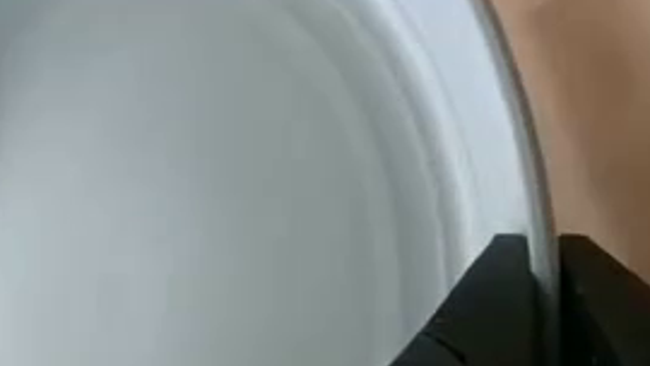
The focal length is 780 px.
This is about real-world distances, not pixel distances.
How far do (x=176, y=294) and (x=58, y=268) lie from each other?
0.104ft

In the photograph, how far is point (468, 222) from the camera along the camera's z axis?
12.1 centimetres

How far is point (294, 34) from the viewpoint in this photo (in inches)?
5.60

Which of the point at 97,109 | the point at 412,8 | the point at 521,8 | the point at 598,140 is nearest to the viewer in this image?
the point at 412,8

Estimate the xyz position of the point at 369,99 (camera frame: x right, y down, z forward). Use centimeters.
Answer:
(0.8, -1.4, 13.4)

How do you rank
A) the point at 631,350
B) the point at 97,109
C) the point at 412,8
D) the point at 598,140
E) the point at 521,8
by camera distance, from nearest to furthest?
the point at 631,350 → the point at 412,8 → the point at 97,109 → the point at 598,140 → the point at 521,8

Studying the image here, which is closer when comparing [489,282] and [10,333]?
[489,282]

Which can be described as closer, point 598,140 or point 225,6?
point 225,6

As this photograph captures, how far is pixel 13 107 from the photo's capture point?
0.18 m

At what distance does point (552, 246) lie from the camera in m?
0.10

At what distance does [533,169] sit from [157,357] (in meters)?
0.09

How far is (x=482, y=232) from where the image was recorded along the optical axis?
0.386 feet

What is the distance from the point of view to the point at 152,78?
0.533 feet

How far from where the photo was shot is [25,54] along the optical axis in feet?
0.59

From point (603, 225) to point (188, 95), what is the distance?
0.16 m

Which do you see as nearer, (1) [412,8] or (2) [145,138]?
(1) [412,8]

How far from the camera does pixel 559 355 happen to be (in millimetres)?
91

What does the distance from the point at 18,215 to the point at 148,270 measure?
3.8cm

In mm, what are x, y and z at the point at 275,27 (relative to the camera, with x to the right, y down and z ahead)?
(-8, -28, 145)

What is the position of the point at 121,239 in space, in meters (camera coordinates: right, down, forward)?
(-0.039, 0.011, 0.167)

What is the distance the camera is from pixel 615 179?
26.0 cm

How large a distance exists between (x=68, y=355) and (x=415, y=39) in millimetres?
100

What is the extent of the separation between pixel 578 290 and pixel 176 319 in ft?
0.31
